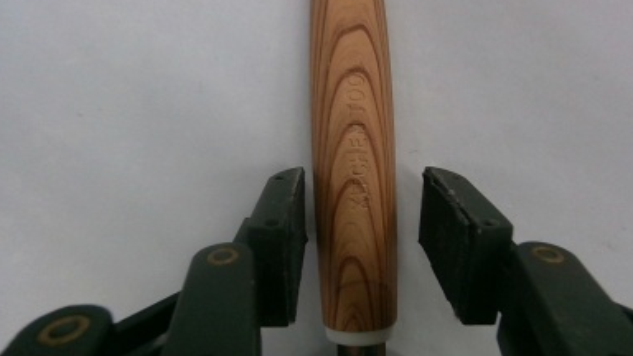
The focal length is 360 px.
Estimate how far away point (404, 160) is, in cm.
11.3
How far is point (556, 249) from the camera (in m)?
0.068
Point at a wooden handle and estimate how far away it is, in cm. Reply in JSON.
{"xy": [350, 66], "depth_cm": 9.4}
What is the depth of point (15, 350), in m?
0.049
